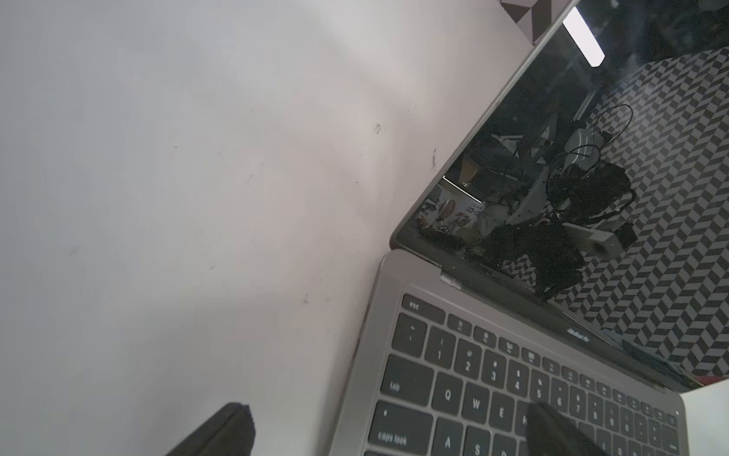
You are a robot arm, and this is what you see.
Is point column 450, row 426 farther from the camera than point column 463, row 295? Yes or no?

No

How far off is point column 79, row 365 from whoever took this picture, in m? Digits only.

0.105

How far away from the viewer does point column 655, row 419 sit, in m? Digits only.

0.237

Please estimate how far point column 450, row 426 lies from point column 655, row 419. Measure in m. Digits only.

0.214

distance from camera to point column 444, row 375, in m? Digits only.

0.161

How far away from the viewer does point column 273, row 453 sit, in m? Digits only.

0.126

